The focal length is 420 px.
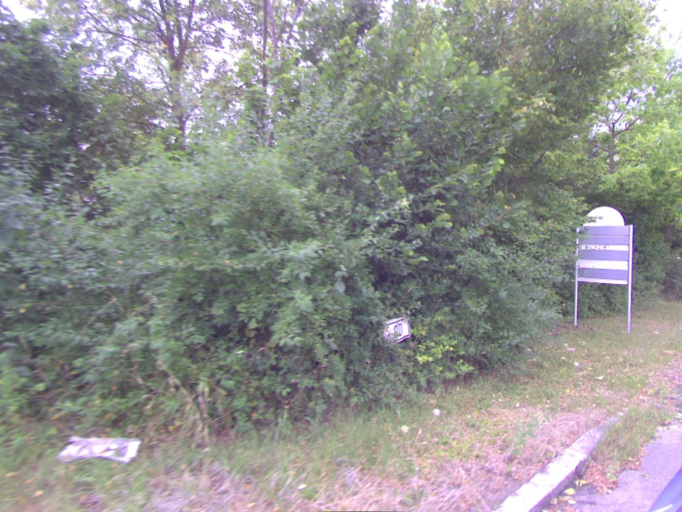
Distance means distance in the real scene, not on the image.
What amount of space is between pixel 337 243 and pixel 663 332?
7975 mm

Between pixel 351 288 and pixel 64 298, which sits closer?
pixel 64 298

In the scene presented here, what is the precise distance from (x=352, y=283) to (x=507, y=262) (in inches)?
91.0

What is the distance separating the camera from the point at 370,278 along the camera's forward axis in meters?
4.02

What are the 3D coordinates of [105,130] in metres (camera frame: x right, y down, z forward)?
(-2.97, -1.53, 5.49)

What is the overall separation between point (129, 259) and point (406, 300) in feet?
8.18

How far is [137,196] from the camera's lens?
301cm

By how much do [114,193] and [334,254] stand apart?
5.20 feet

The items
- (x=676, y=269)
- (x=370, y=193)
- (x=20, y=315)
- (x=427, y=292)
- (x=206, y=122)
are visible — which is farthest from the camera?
(x=676, y=269)

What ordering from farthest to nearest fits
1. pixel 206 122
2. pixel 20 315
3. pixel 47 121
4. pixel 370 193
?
pixel 47 121
pixel 370 193
pixel 20 315
pixel 206 122

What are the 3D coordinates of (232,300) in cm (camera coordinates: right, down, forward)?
(-79, 31, 315)

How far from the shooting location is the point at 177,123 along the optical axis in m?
3.07

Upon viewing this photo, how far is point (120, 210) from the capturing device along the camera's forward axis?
3.16 meters

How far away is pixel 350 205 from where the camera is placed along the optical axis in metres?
3.83

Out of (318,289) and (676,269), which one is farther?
(676,269)

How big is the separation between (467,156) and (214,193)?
2.91m

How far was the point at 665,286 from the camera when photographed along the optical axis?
15579 millimetres

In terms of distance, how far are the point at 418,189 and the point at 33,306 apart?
3.40 m

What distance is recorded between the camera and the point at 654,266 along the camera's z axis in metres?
12.7

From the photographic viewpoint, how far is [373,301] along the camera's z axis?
4116 mm

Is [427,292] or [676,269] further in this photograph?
[676,269]

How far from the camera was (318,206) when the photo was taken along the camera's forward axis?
3449mm

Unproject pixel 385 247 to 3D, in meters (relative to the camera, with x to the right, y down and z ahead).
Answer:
(0.45, -0.08, 4.17)
